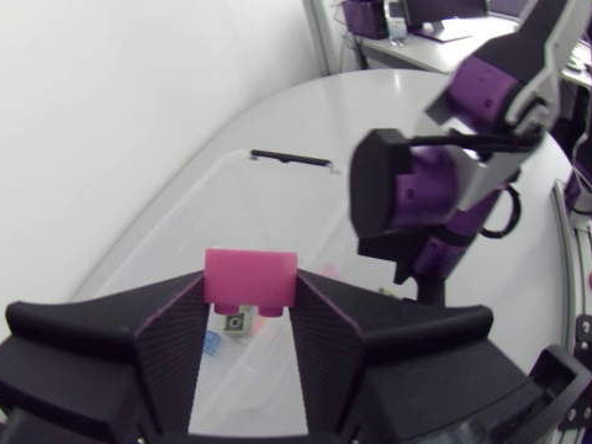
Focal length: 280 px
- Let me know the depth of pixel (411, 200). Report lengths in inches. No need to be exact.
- 7 inches
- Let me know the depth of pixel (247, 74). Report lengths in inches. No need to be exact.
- 33 inches
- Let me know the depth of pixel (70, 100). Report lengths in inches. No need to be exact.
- 15 inches
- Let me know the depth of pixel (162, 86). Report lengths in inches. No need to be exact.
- 23 inches
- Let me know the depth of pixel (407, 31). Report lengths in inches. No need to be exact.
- 44 inches
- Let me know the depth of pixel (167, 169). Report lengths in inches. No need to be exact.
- 26 inches
